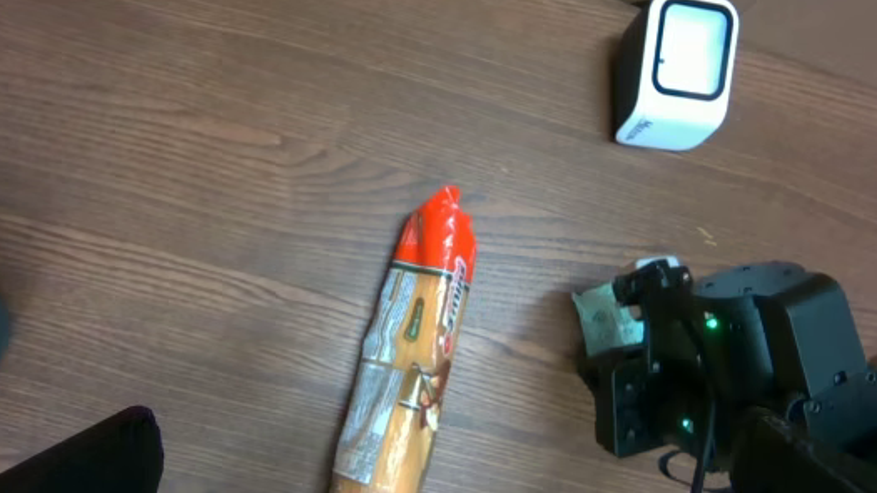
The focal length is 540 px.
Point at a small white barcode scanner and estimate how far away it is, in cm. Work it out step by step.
Location: (675, 54)
Edges: (614, 61), (730, 77)
Apparent size = sqrt((730 - 614)^2 + (77 - 61)^2) = 117 px
Physical size ≈ 10.5 cm
Depth = focal length * physical size / apparent size = 540 * 10.5 / 117 = 48.5 cm
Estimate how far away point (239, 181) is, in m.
0.451
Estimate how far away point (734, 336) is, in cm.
27.5
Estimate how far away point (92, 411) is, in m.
0.394
